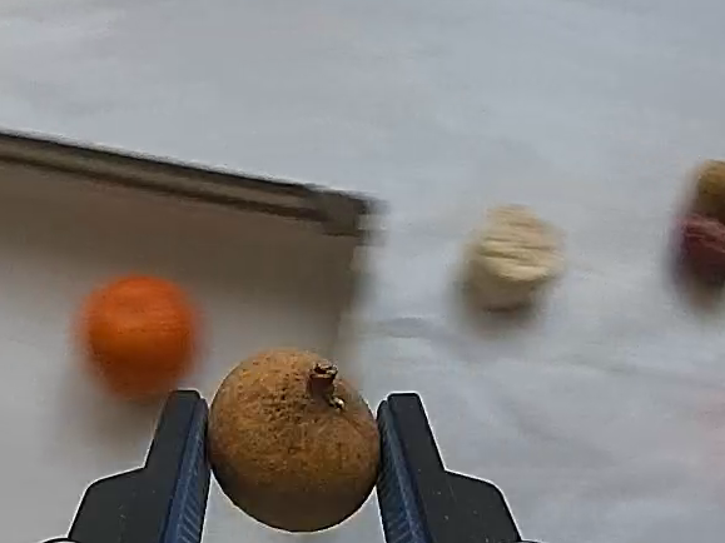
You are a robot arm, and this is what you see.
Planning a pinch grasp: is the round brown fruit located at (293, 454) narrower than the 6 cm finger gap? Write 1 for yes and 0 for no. 1
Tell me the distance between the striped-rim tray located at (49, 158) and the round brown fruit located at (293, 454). 15 cm
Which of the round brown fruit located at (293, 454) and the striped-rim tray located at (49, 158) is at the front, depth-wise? the round brown fruit
